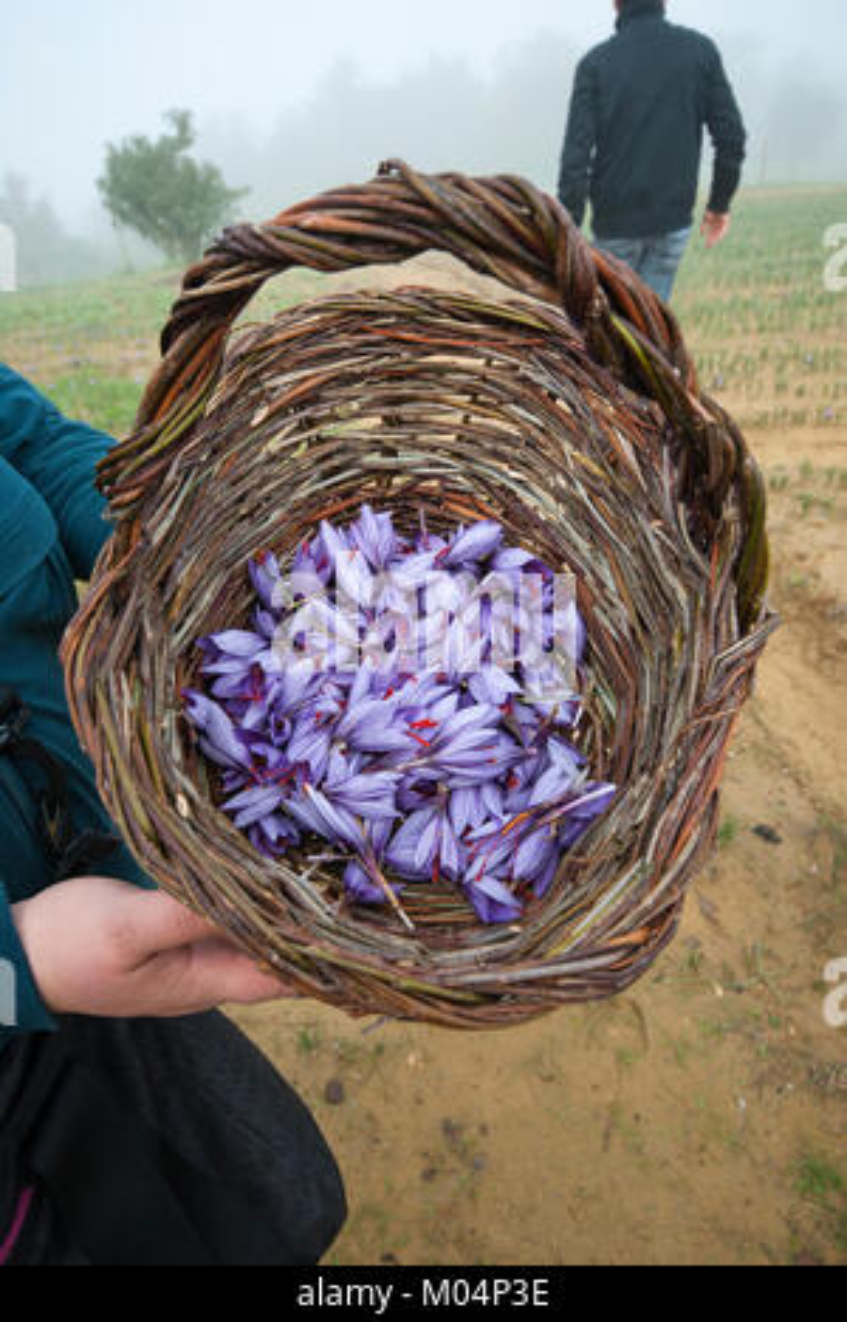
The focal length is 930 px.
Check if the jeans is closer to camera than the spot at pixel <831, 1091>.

No.

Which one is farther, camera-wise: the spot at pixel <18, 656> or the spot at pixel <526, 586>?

spot at pixel <526, 586>

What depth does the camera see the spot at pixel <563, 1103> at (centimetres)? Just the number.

150

